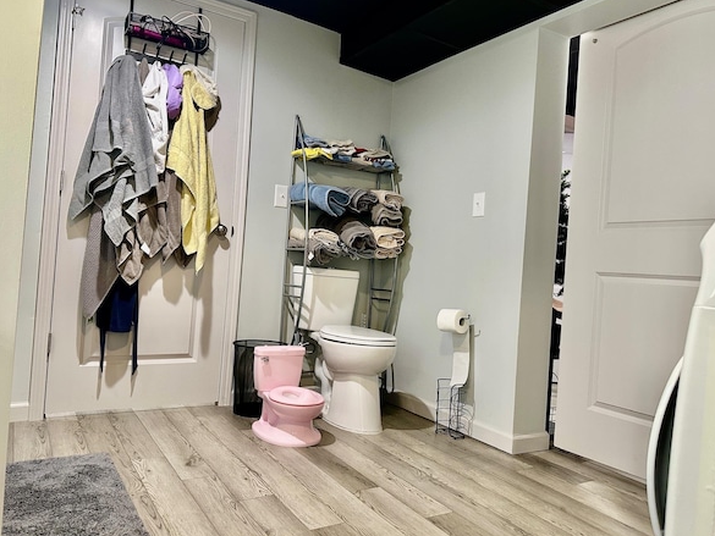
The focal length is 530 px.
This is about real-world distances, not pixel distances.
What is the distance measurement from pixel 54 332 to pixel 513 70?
2470 mm

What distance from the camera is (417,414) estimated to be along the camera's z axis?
2.91m

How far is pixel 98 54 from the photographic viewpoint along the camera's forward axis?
2.42 metres

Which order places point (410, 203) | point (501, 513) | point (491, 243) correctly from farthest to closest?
point (410, 203), point (491, 243), point (501, 513)

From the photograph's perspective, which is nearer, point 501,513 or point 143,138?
point 501,513

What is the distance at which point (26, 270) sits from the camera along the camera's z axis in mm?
2306

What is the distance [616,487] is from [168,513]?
5.41 ft

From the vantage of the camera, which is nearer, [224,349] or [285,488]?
[285,488]

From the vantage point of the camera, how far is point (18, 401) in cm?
232

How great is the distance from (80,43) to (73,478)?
74.1 inches

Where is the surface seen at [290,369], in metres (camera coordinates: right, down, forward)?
(-0.32, 0.49, 2.53)

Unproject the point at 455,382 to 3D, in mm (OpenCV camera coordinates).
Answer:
(473, 556, 2571)

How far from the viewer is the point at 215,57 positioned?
2726mm

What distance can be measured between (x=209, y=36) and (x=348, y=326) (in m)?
1.69

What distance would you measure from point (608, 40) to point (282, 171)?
1710 mm

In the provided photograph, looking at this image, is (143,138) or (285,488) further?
(143,138)

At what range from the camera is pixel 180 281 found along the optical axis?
8.73 ft

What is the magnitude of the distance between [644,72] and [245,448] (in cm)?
228

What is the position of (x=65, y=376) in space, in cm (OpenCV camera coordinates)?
(-135, 50, 242)

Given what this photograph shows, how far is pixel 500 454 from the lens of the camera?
7.74 feet

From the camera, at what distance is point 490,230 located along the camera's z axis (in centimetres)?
257

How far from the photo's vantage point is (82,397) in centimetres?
246

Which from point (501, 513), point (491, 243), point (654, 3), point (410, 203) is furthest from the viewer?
point (410, 203)
